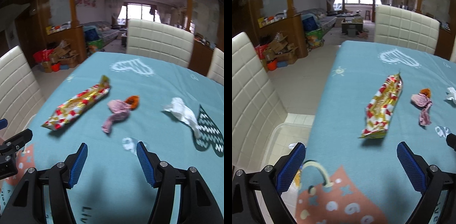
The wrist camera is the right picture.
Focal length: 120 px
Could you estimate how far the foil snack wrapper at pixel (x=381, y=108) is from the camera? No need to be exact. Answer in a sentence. From where the picture was taken, the foil snack wrapper at pixel (x=381, y=108) is about 8 inches away.
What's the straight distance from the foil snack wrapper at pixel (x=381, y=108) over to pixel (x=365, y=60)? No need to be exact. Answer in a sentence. The segment joining the foil snack wrapper at pixel (x=381, y=108) and pixel (x=365, y=60) has a length of 8 inches.
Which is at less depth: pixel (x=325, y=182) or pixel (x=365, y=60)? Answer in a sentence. Between pixel (x=325, y=182) and pixel (x=365, y=60), the lens is nearest to pixel (x=325, y=182).
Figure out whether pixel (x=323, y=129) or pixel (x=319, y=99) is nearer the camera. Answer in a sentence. From the camera's viewpoint, the closer of pixel (x=319, y=99) and pixel (x=323, y=129) is pixel (x=323, y=129).
